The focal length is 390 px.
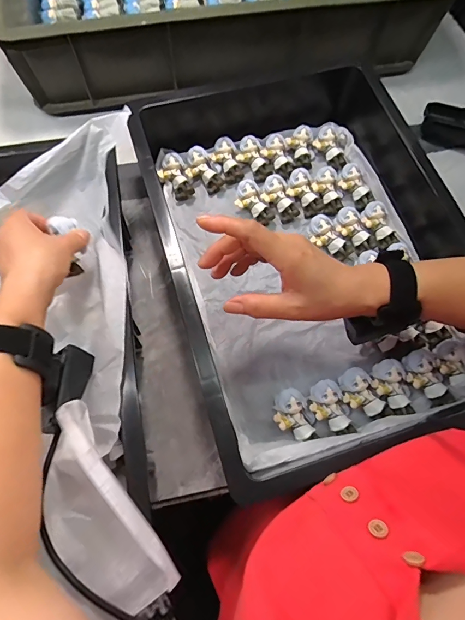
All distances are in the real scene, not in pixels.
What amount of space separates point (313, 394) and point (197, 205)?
0.281 m

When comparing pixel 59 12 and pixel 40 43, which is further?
pixel 59 12

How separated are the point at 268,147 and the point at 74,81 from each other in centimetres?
27.4

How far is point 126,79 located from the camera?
541 mm

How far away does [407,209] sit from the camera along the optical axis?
1.618 ft

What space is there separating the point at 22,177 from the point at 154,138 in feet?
0.587

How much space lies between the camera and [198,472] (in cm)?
40.0

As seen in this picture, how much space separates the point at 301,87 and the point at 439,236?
287 mm

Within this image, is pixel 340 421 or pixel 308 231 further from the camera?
pixel 308 231

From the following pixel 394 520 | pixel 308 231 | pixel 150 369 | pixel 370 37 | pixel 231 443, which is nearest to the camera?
pixel 394 520

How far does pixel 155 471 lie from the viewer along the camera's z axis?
1.299ft

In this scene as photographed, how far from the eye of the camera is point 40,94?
1.756 ft

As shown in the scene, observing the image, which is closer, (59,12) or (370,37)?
(370,37)

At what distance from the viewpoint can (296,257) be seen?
1.014ft

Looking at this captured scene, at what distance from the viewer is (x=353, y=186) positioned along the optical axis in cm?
49.9

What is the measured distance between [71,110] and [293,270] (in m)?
0.457

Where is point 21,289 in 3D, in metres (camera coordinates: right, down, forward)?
(-0.159, -0.015, 0.292)

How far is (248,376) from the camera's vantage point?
42.5cm

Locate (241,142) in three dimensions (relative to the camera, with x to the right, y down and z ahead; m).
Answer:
(0.012, -0.224, 0.520)

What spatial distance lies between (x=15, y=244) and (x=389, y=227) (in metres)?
0.402

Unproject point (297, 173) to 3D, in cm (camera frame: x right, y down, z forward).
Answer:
(8.4, -17.6, 50.1)

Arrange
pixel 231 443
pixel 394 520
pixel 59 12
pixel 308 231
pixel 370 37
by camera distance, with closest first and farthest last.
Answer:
pixel 394 520, pixel 231 443, pixel 308 231, pixel 370 37, pixel 59 12

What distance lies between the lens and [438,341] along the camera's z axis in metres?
0.432
